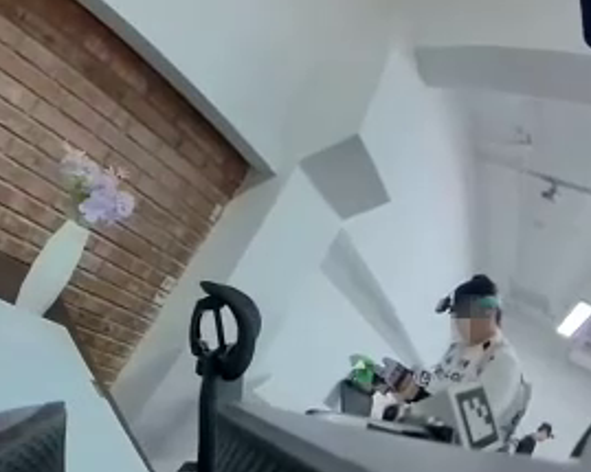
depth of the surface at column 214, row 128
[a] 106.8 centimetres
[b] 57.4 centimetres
[a] 106.8 centimetres
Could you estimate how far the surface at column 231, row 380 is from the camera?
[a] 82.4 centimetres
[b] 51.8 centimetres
[b] 51.8 centimetres
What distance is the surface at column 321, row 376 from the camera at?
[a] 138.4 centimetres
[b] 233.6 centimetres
[b] 233.6 centimetres
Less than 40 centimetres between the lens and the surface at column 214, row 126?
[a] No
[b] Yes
[a] No
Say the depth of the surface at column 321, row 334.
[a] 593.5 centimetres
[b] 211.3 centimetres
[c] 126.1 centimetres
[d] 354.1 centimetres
[b] 211.3 centimetres
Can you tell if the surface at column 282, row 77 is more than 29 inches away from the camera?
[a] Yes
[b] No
[a] Yes
